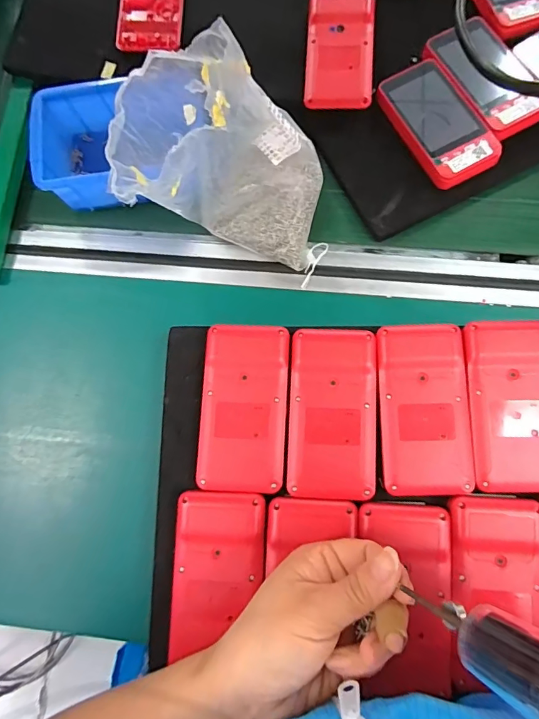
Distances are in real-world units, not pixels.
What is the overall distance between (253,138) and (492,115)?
0.735 ft

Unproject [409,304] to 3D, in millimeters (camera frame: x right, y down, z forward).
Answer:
(125, -49, 378)

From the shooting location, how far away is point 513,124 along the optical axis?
371 millimetres

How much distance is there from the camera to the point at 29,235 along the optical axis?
43.2 centimetres

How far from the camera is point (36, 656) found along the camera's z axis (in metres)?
1.01

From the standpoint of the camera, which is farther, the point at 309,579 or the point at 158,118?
the point at 158,118

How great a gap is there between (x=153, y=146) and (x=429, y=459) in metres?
0.31

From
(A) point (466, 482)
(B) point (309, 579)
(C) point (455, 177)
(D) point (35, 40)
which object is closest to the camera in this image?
(B) point (309, 579)

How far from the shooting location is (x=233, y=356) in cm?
32.3

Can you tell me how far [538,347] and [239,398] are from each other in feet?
0.72

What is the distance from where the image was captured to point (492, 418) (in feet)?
0.98

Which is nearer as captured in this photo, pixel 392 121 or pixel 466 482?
pixel 466 482

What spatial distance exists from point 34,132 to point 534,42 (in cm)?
46.4

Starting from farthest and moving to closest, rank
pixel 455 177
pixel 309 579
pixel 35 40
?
pixel 35 40
pixel 455 177
pixel 309 579

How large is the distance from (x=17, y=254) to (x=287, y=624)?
1.306ft

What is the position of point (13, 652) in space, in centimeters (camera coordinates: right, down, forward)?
(-63.8, 73.3, 112.9)

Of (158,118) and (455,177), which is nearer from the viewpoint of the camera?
(158,118)

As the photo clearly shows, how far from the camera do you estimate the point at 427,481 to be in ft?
0.97

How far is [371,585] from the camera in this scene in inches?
8.78

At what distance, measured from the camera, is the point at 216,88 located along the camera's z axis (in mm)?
275

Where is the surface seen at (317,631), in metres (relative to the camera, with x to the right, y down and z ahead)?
(0.024, 0.137, 0.218)

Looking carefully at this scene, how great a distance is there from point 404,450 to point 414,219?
213mm

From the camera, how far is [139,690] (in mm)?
250
